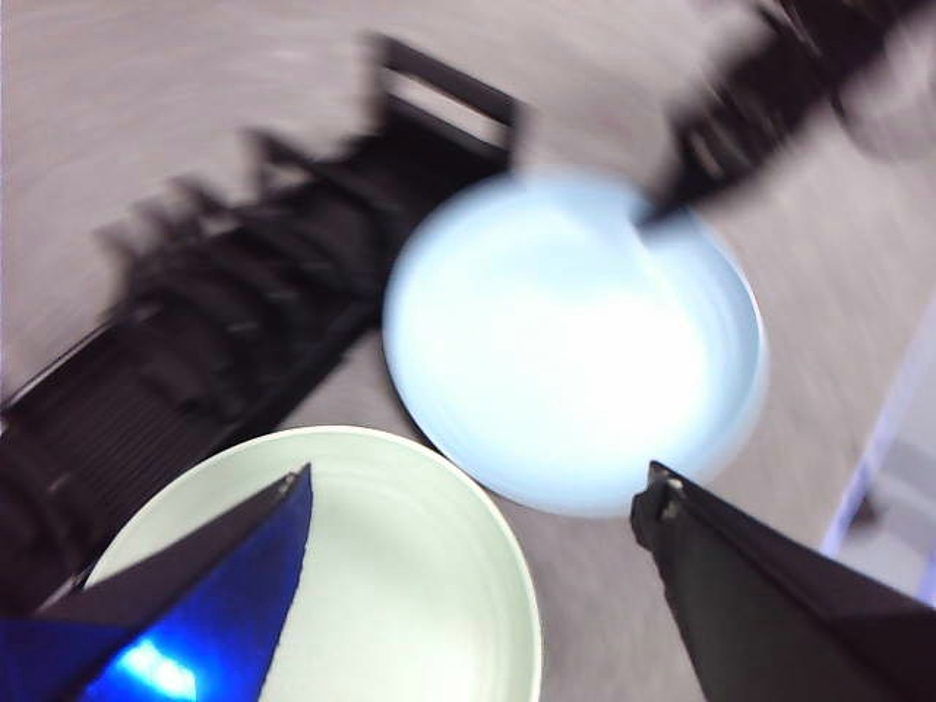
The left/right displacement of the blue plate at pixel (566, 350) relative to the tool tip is 2.0 in to the right.
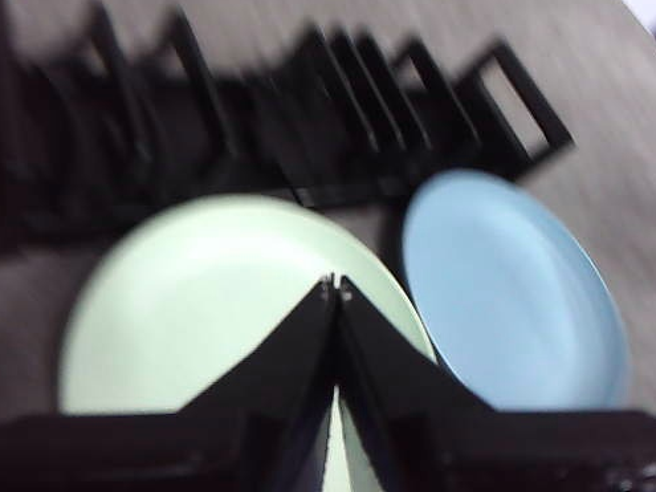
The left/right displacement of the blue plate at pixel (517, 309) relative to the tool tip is 5.3 in to the right.
